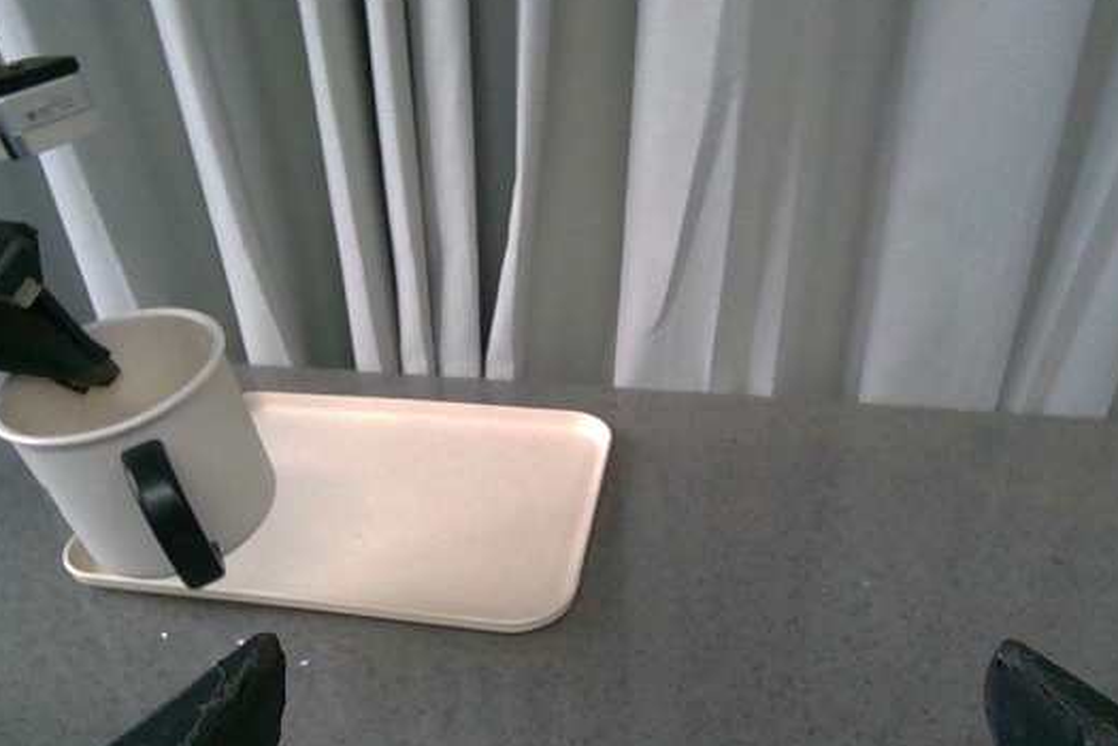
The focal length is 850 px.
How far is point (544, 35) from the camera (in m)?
0.531
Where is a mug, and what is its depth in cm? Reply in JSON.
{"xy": [152, 463], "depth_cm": 33.9}
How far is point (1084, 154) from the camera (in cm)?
51.9
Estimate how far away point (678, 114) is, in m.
0.535
